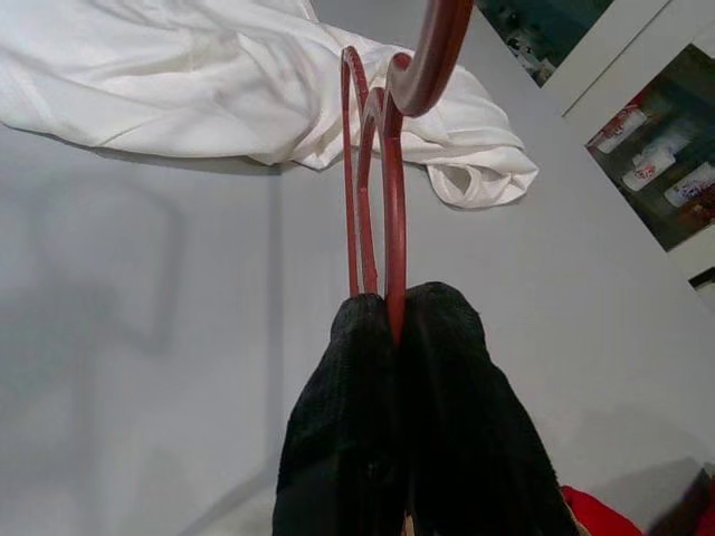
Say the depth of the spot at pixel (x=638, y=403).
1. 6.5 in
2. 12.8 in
2

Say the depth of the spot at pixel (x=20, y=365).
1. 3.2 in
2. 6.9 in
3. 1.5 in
2

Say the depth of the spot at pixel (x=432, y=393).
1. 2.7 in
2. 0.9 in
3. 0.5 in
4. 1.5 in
1

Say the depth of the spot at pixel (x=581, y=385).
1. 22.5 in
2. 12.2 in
2

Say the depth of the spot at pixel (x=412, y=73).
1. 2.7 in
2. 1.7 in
1

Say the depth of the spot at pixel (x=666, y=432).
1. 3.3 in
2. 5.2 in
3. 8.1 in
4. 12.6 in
4

